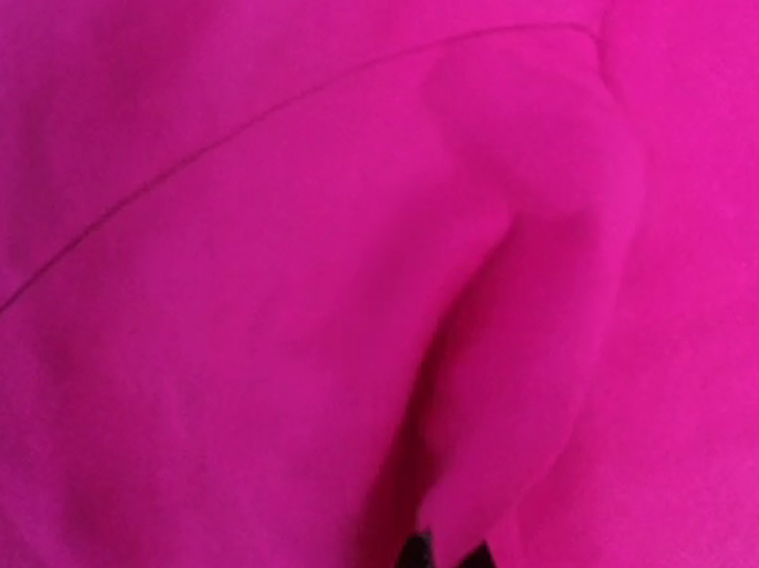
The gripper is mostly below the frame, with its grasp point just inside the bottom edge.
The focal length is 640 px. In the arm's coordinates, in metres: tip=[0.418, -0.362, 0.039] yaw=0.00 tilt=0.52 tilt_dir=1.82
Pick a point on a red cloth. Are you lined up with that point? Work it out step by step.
Red cloth: pixel (504, 147)
Spot straight below the gripper: (453, 532)
Error right in the image ≈ 0.008 m
Error up in the image ≈ 0.069 m
Image right, in the arm's axes = (cos(yaw), sin(yaw)) = (cos(0.00), sin(0.00)) = (1.000, 0.000)
Image up, in the arm's axes = (-sin(yaw), cos(yaw)) = (0.000, 1.000)
Move = error right · image right + error up · image up = 0.008 · (1.000, 0.000) + 0.069 · (0.000, 1.000) = (0.008, 0.069) m
Goal = tip + move = (0.418, -0.362) + (0.008, 0.069) = (0.426, -0.293) m
Distance to move = √(0.008² + 0.069²) = 0.069 m
Lined up (within 0.02 m)? 0.069 ≥ 0.02, so no
